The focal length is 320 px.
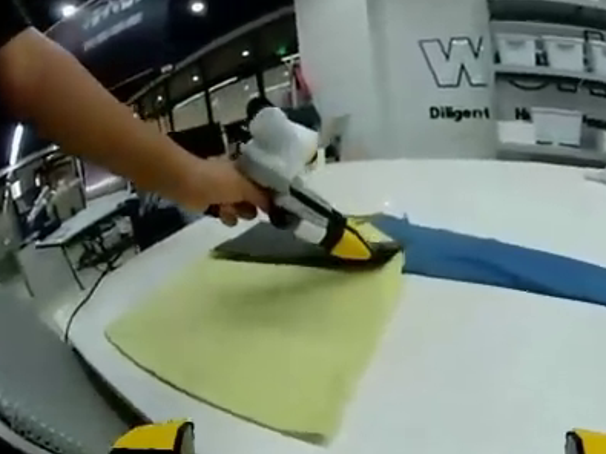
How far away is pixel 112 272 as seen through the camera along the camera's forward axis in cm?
66.0

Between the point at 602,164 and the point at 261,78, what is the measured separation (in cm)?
381.1

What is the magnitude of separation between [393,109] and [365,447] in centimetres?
291.7

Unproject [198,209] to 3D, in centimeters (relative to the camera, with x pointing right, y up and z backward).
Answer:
(-11.6, 2.2, -34.9)

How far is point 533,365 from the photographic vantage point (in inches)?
7.36

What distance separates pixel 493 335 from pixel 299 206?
229mm

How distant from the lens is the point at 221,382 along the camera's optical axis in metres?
0.259

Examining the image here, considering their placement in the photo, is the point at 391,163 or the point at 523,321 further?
the point at 391,163

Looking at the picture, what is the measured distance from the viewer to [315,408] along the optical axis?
210 mm

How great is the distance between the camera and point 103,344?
37.0 cm

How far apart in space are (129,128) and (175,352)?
9.29 inches

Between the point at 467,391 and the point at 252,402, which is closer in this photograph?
the point at 467,391

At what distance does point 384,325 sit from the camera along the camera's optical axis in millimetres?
285

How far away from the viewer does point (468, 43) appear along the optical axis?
84.95 inches

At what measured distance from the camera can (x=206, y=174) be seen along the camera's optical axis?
12.82 inches

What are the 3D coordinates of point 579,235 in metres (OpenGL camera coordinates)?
(0.422, 0.006, -0.372)

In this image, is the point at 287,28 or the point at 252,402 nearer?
the point at 252,402
